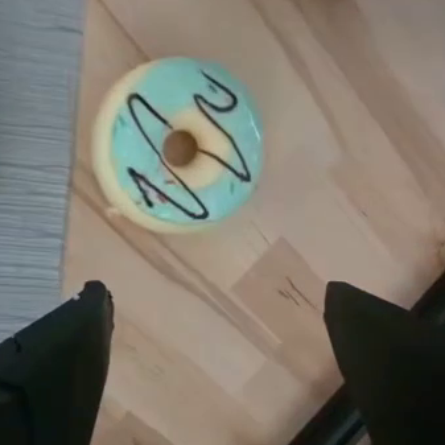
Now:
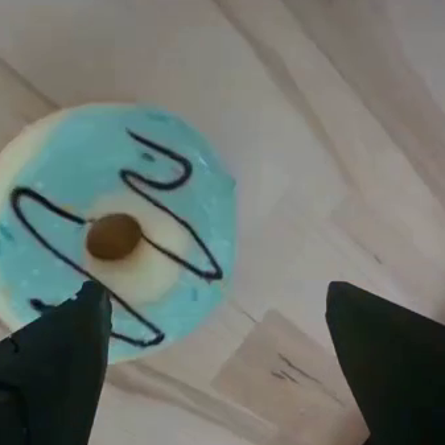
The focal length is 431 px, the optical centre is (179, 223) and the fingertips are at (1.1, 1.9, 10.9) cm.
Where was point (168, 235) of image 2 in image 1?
[217, 145]
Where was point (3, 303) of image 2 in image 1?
[110, 168]
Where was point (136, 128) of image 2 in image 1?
[206, 70]
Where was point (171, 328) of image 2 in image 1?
[213, 209]
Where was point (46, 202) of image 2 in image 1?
[148, 105]
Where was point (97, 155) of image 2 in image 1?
[181, 82]
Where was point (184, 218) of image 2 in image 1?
[229, 133]
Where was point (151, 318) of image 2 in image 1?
[201, 198]
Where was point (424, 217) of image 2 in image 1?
[402, 186]
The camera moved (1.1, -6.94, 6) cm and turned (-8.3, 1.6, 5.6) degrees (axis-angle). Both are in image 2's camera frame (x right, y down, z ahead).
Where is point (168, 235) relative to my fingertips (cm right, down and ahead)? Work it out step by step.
Match in image 1: (217, 145)
Lens distortion: small
Corrected for the turn = (217, 145) rotated by (8.3, -1.6, -5.6) degrees = (195, 76)
Shift in y = 76 - 235 = -159 px
Pixels from centre = 76 - 223 = -147 px
Depth = (focal length * move down - pixels from centre * move ahead) / shift = (431 * (-6.94) - (-147) * 6) / (-159) = (-2991.14 - (-882)) / (-159) = -2109.14 / (-159) = 13.3 cm
Right of the camera = (x - centre x) * depth / focal length = (168 - 179) * 13.3 / 431 = -0.3 cm
Down from the camera = (y - centre y) * depth / focal length = (235 - 223) * 13.3 / 431 = 0.4 cm
Offset = (right, down, depth) - fingertips = (-0.3, 0.4, 13.3) - (1.1, 1.9, 10.9) = (-1.4, -1.5, 2.4) cm
If I closed now, would that point be between the fingertips? no
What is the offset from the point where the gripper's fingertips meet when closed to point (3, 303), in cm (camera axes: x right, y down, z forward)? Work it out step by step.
Match in image 1: (110, 168)
Lens distortion: small
Corrected for the turn = (110, 168) rotated by (8.3, -1.6, -5.6) degrees = (87, 110)
Shift in y = 110 - 303 = -193 px
Pixels from centre = 110 - 223 = -113 px
Depth = (focal length * move down - pixels from centre * move ahead) / shift = (431 * (-6.94) - (-113) * 6) / (-193) = (-2991.14 - (-678)) / (-193) = -2313.14 / (-193) = 12.0 cm
Right of the camera = (x - centre x) * depth / focal length = (3 - 179) * 12.0 / 431 = -4.9 cm
Down from the camera = (y - centre y) * depth / focal length = (303 - 223) * 12.0 / 431 = 2.2 cm
Offset = (right, down, depth) - fingertips = (-4.9, 2.2, 12.0) - (1.1, 1.9, 10.9) = (-6.0, 0.3, 1.1) cm
If I closed now, would that point be between the fingertips? no
